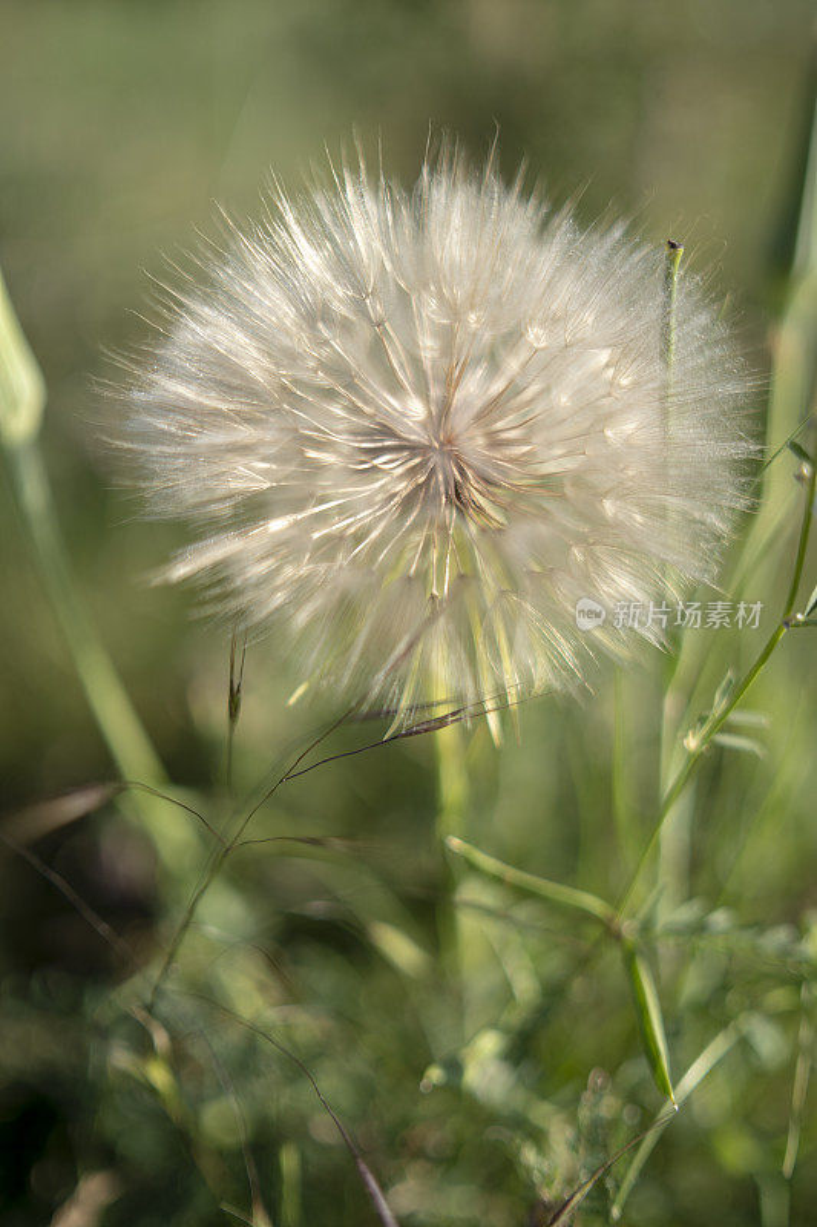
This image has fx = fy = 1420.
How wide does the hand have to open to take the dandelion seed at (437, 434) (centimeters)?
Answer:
About 7.9cm across.
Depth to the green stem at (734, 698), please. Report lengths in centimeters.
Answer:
17.4cm or so.
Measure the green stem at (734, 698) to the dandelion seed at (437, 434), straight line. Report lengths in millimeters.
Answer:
Somewhere around 51mm.
